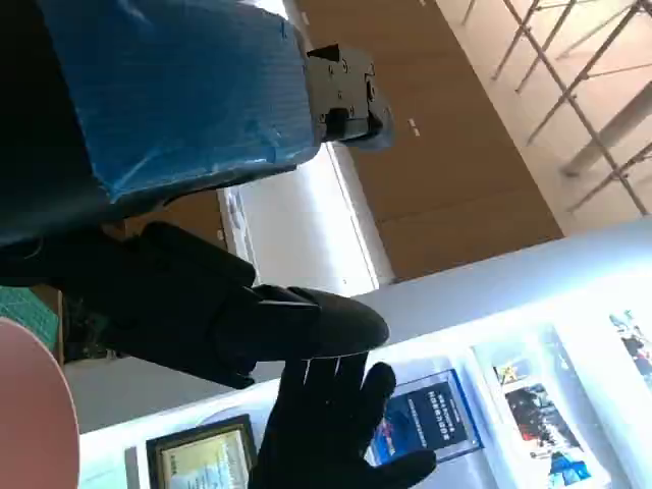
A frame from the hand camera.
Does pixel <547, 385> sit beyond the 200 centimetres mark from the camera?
nope
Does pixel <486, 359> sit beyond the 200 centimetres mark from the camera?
nope
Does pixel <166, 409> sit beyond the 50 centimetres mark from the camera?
yep
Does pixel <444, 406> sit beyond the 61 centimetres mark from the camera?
yep
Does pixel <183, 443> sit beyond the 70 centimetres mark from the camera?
yep
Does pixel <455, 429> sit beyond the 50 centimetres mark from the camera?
yep
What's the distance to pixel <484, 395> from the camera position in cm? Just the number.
107.7
